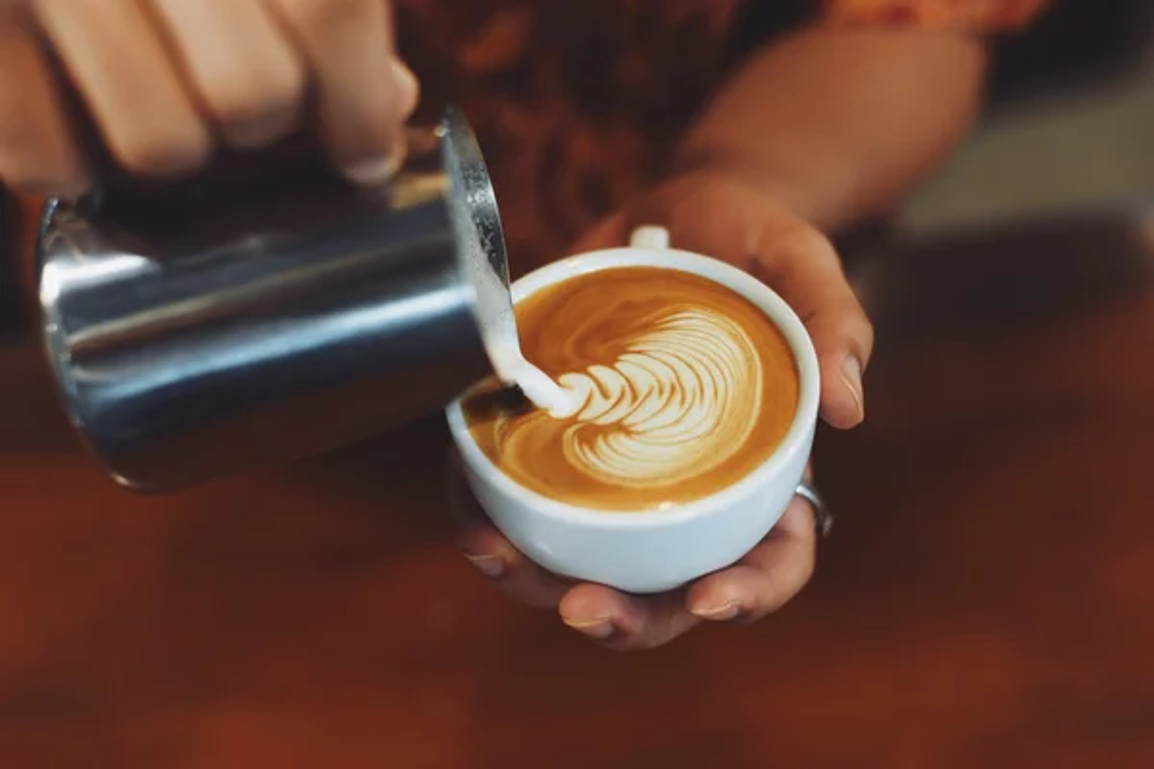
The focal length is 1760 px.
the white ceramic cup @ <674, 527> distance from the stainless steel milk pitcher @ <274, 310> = 123 mm
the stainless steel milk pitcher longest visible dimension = 116 mm
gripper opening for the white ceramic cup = 97 mm
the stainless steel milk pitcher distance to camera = 433 mm
